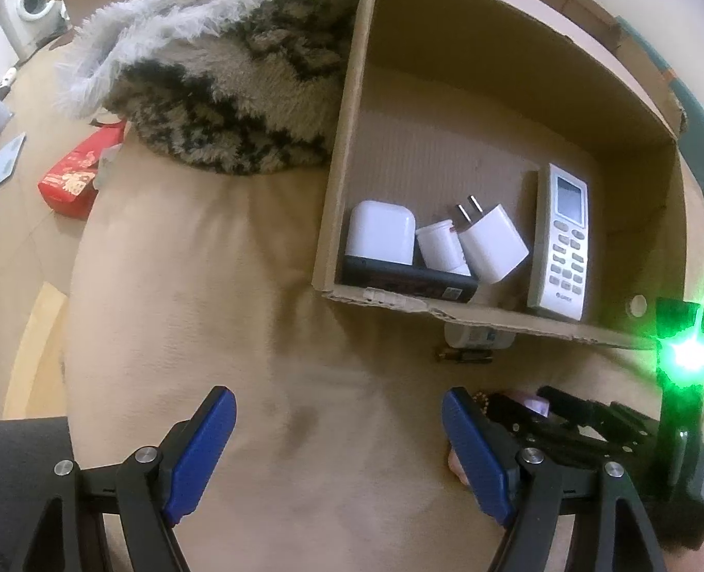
Is the shaggy grey-and-black blanket at (219,82) farther from the camera than the point at (420,56)?
[A] Yes [B] No
[B]
Of the point at (443,220) and the point at (340,399), which lies nearer to the camera?
[A] the point at (340,399) [B] the point at (443,220)
[A]
Checking: how far is the point at (168,248) from my camera right now?
[A] 0.100 m [B] 0.181 m [C] 0.326 m
[B]
Quick sanity check: the point at (431,226) more than 0.4 m out from the camera?
[A] Yes [B] No
[B]
Measure the straight-line distance from the shaggy grey-and-black blanket at (219,82) to the point at (352,540).
[A] 1.150 m [B] 0.582 m [C] 0.149 m [D] 0.294 m
[D]
From this vantage point, how far off is the point at (146,429)?
[A] 0.210 m [B] 0.145 m
[B]
Depth estimate for the point at (352,540), please.
[A] 0.267 m [B] 0.146 m
[B]
How far apart, point to point, are the point at (340,399) and the point at (443,220)?
[A] 0.269 m [B] 0.137 m [C] 0.192 m [D] 0.098 m
[B]
